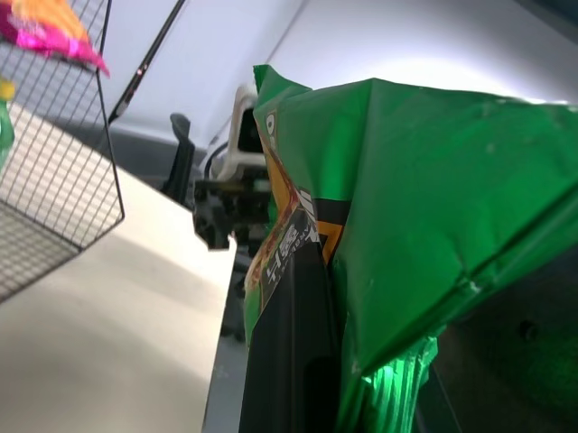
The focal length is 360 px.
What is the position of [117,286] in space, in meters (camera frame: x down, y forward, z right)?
(0.084, 0.440, -0.212)

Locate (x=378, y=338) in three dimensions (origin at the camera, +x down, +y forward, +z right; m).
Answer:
(0.023, 0.068, 0.017)

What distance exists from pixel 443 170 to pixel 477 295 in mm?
25

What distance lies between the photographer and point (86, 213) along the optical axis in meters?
0.539

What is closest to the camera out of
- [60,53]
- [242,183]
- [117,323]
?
[242,183]

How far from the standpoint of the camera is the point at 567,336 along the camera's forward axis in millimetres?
158

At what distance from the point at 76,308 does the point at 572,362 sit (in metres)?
0.411

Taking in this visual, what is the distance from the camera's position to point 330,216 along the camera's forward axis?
0.087 meters

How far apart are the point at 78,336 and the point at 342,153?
359 mm

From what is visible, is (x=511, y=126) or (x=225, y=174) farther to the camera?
(x=225, y=174)

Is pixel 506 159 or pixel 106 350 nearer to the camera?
pixel 506 159

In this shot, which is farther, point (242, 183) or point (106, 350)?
point (106, 350)

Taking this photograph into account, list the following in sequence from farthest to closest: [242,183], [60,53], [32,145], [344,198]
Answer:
[32,145]
[60,53]
[242,183]
[344,198]

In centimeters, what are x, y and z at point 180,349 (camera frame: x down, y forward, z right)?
(15.3, 41.2, -12.6)

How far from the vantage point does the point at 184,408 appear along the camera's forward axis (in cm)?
34.5

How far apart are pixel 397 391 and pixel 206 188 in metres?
0.209

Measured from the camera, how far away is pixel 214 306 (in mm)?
535

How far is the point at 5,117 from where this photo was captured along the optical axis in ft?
1.113

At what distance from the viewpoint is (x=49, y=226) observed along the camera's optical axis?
1.487 feet

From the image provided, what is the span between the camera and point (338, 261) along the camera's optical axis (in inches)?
3.08

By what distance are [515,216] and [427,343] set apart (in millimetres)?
28

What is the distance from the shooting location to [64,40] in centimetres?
31.4

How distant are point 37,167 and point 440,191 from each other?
0.663 meters
